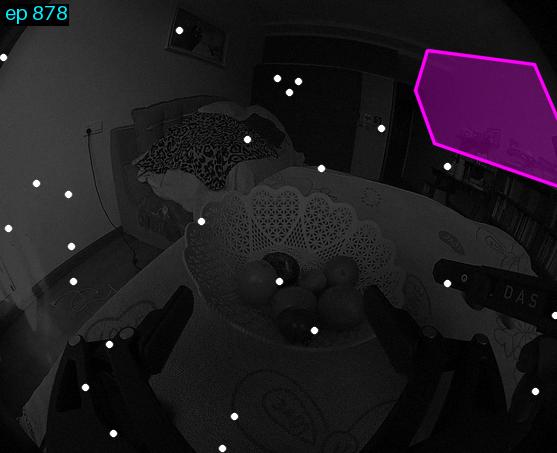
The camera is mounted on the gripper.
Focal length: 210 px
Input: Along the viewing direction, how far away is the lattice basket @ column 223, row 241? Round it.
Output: 23 cm
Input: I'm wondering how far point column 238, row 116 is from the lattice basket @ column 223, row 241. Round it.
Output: 209 cm
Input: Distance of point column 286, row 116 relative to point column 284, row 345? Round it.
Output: 360 cm
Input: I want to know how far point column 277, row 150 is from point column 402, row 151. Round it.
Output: 465 cm
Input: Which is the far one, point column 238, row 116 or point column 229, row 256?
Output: Point column 238, row 116
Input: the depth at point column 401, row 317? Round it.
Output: 7 cm
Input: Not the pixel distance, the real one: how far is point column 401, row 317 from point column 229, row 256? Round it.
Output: 18 cm
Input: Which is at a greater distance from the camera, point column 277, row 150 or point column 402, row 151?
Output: Point column 402, row 151
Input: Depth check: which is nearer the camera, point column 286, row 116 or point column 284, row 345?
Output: Point column 284, row 345
